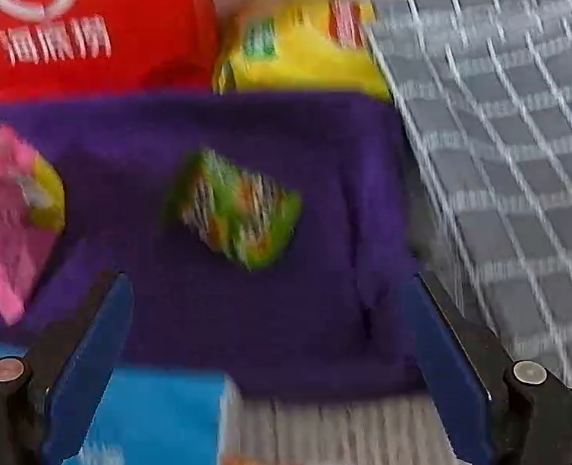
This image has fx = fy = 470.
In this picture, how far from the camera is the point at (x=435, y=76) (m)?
0.301 metres

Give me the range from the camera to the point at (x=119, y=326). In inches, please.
4.2 inches

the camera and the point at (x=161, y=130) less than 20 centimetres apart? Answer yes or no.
No

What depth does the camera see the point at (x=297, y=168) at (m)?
0.317 metres

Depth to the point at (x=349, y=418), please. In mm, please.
230 millimetres

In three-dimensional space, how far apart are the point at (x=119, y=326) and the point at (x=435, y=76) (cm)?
27.6 centimetres

